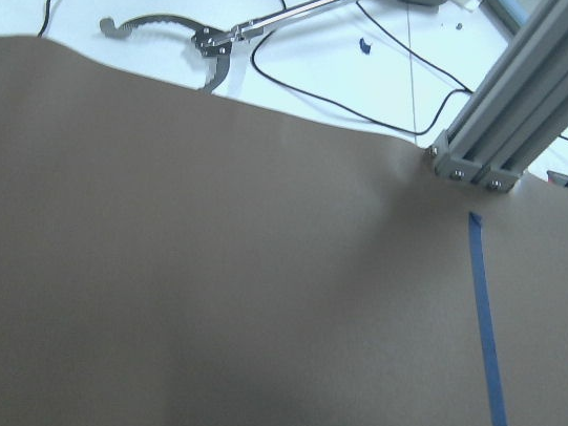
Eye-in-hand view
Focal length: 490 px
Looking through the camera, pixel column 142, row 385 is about 26.2 cm away.
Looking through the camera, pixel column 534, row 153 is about 36.5 cm away.
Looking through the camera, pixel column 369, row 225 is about 35.7 cm away.
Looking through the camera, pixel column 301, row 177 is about 36.6 cm away.
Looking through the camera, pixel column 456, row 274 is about 35.1 cm away.
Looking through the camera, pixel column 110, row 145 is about 34.2 cm away.
